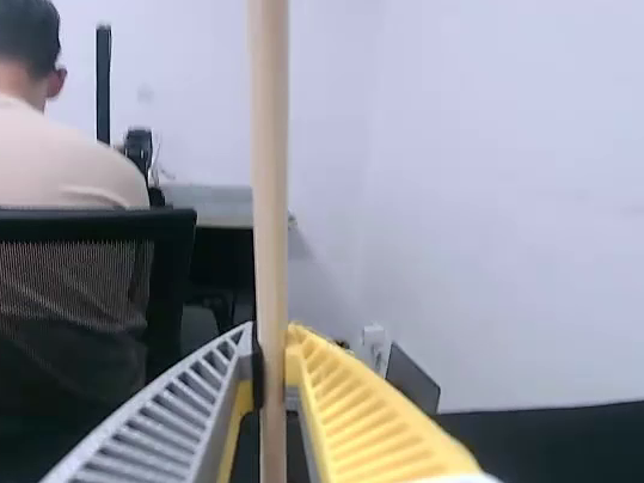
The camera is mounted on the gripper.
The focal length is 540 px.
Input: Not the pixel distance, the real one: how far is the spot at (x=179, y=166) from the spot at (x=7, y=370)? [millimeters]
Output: roughly 1311 mm
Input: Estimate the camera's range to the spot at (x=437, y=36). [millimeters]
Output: 1379 mm from the camera.
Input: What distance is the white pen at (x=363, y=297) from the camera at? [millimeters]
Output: I can't spot any white pen.
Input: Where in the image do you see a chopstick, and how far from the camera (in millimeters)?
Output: (x=269, y=136), 107 mm
